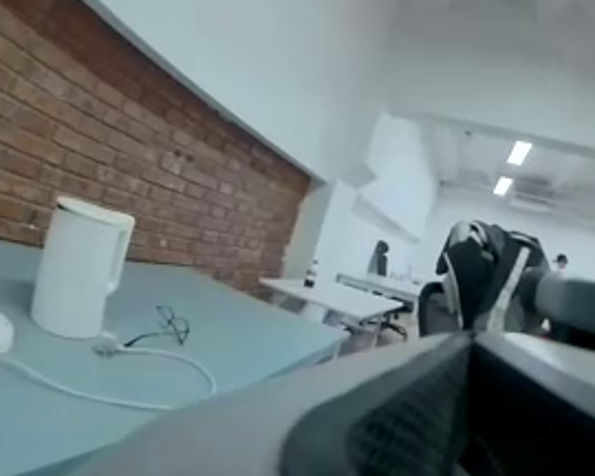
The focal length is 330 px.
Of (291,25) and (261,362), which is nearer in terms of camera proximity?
(261,362)

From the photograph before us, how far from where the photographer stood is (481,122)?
78.53 inches

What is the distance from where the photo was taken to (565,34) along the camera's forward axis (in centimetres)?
167.7

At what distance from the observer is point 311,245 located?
7.717 ft

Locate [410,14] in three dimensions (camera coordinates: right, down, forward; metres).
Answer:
(0.802, -1.864, 2.278)

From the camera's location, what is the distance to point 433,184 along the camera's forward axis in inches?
201.60

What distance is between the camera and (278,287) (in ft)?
6.191

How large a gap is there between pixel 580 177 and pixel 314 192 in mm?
4099

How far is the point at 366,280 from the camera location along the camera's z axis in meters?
3.772

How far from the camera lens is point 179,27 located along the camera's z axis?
101.5 centimetres

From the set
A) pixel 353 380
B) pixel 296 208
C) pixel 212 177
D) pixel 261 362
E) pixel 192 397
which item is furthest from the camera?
pixel 296 208

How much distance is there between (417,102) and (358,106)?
45.2 cm

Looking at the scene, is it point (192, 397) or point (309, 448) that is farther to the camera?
point (192, 397)

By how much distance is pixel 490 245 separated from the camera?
0.963m

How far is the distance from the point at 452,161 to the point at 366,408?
5.466 metres

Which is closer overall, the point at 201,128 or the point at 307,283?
the point at 201,128

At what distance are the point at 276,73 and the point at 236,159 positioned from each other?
451mm

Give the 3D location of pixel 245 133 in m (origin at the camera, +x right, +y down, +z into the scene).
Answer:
(-0.270, -0.495, 1.671)

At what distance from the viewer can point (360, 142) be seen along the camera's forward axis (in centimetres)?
223.7

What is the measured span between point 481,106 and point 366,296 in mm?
1578

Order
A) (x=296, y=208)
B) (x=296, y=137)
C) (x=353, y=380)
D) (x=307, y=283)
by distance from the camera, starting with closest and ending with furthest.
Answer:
(x=353, y=380) < (x=296, y=137) < (x=307, y=283) < (x=296, y=208)

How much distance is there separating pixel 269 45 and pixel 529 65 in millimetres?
1939

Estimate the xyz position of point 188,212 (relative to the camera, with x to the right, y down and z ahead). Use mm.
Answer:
(-468, -98, 1537)
